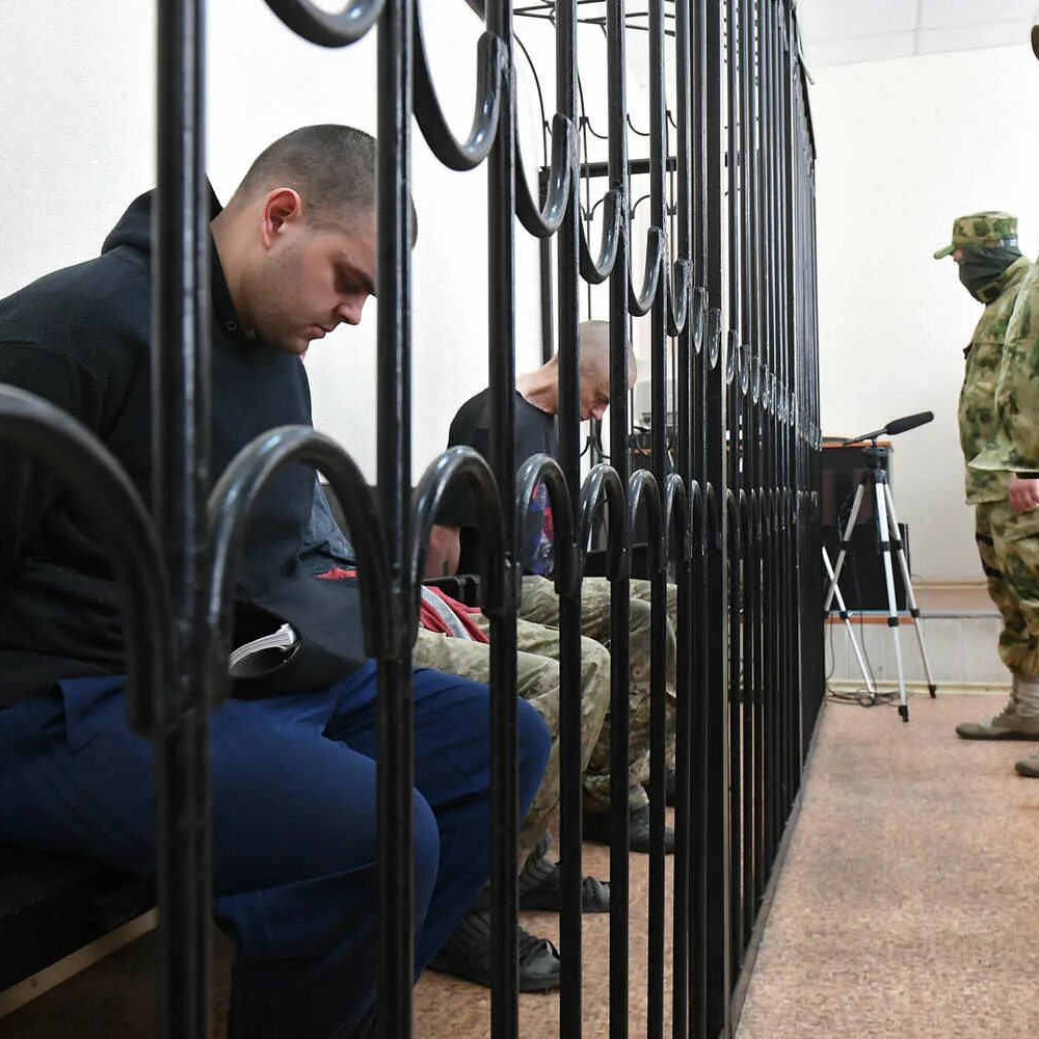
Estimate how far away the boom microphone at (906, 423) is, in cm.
424.6
